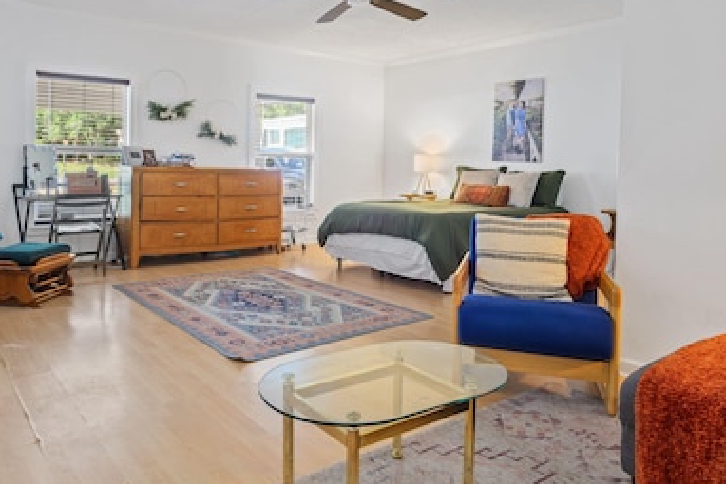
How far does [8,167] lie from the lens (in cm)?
513

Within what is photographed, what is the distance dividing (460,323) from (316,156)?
4920 millimetres

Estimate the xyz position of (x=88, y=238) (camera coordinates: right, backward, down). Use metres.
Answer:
(-2.75, -5.71, -0.04)

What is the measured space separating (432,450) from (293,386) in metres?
0.70

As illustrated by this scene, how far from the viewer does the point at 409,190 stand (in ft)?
25.3

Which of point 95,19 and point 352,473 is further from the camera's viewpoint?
point 95,19

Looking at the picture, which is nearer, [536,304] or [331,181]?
[536,304]

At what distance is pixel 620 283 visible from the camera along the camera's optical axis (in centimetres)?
321

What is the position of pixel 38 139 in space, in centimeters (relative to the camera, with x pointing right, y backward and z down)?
(-309, -531, -98)

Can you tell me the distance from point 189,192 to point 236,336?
271 cm

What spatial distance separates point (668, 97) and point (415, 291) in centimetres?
259

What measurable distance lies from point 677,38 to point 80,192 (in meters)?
4.93

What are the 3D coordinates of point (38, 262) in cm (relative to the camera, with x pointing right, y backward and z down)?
(-227, -400, 14)

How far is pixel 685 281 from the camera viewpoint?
298 centimetres

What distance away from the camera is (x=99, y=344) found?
131 inches

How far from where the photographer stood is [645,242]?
3094mm

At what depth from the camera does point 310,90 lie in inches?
283

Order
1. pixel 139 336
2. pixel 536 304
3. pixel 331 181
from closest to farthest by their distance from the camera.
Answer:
1. pixel 536 304
2. pixel 139 336
3. pixel 331 181

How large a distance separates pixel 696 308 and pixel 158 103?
5145 millimetres

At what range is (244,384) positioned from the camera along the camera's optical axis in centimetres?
285

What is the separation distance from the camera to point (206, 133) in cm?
639

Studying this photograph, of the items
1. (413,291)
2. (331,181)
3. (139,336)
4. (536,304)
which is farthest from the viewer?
(331,181)

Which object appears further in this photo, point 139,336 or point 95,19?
point 95,19
